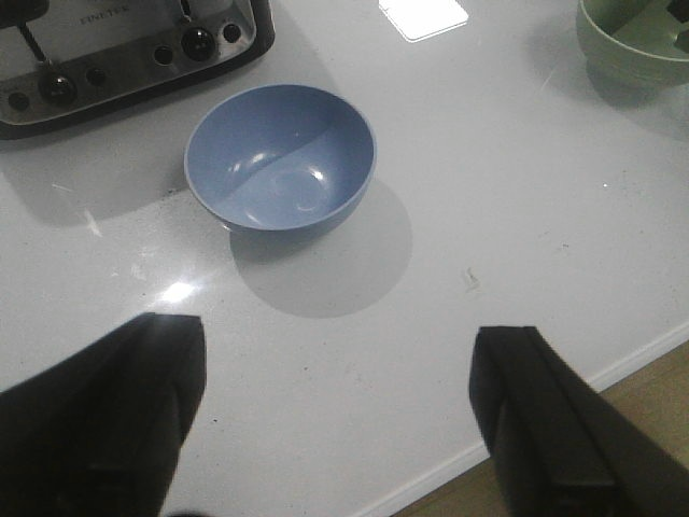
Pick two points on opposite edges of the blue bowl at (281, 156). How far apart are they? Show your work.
Physical span ~ 13.2 cm
Edge pixels: (185, 151), (373, 165)
Span in pixels = sqrt((373 - 185)**2 + (165 - 151)**2) = 189 px
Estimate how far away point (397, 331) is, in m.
0.356
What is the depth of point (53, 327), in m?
0.364
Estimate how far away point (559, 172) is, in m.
0.423
